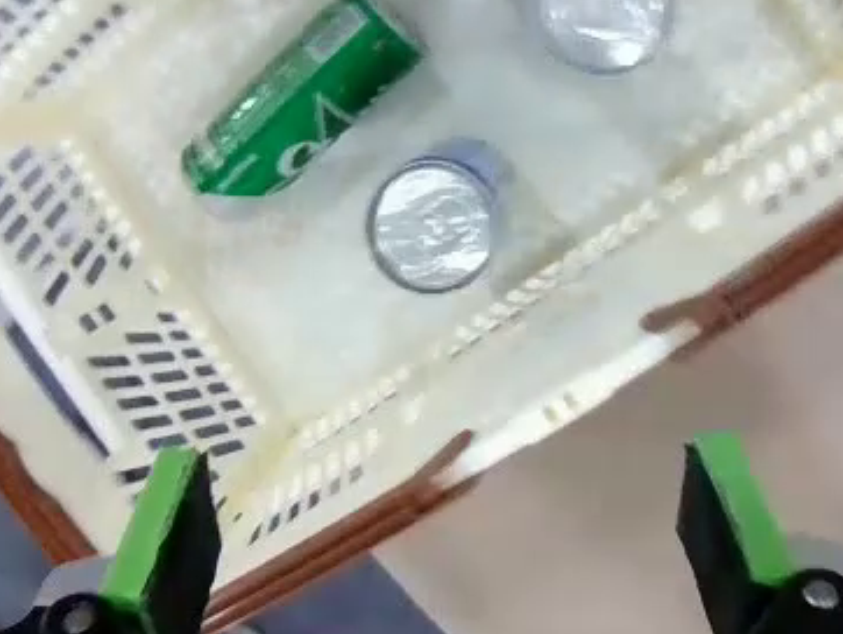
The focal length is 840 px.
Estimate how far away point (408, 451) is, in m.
0.304
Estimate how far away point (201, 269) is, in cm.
46.7
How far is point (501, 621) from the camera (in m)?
0.489
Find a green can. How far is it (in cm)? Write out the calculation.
Pixel: (303, 94)
Edge pixels: (205, 192), (388, 19)
Span in the image = sqrt((388 - 205)^2 + (192 - 19)^2) = 252 px
Actual span: about 12.3 cm
Distance from the camera = focal length * actual span / span in the image = 840 * 12.3 / 252 = 41.0 cm
